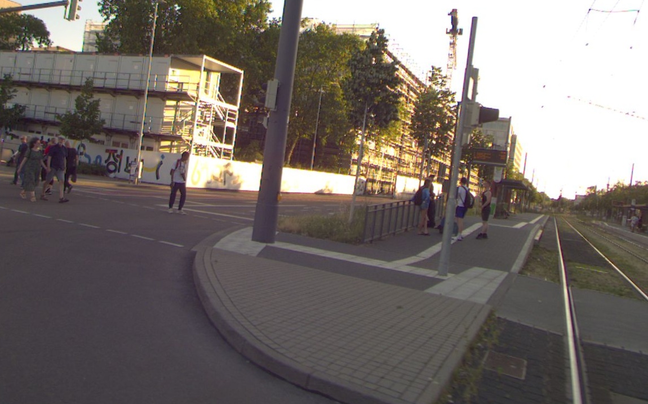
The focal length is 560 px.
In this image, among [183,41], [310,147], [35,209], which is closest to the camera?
[35,209]

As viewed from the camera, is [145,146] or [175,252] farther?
[145,146]

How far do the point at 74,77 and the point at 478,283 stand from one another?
40.3 meters

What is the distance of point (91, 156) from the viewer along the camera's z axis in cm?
3835

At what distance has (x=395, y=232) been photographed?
638 inches

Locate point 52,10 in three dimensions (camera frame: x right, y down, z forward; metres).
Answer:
(-8.22, -5.57, 15.94)

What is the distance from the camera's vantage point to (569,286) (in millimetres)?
12332

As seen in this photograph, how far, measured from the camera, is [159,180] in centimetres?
3559

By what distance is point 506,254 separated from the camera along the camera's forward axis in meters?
15.0

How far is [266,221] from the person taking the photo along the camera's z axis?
1146 cm

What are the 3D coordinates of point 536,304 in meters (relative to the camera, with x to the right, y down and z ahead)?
(3.27, 1.51, 9.01)

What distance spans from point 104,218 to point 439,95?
1612cm

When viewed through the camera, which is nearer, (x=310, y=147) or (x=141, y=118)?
(x=141, y=118)

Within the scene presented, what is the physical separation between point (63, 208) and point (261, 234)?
606 centimetres

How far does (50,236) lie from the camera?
907 cm

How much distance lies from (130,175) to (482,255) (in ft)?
74.1

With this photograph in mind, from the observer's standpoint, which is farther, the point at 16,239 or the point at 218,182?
the point at 218,182

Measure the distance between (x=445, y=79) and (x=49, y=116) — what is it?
108 feet

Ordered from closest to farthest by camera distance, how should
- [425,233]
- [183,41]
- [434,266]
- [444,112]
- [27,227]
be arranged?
[27,227] → [434,266] → [425,233] → [444,112] → [183,41]

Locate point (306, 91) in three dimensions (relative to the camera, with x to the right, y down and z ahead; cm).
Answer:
(-199, -1180, 6084)

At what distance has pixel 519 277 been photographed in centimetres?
1184

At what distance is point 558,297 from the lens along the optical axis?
10.1 meters

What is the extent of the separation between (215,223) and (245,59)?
41.9 metres
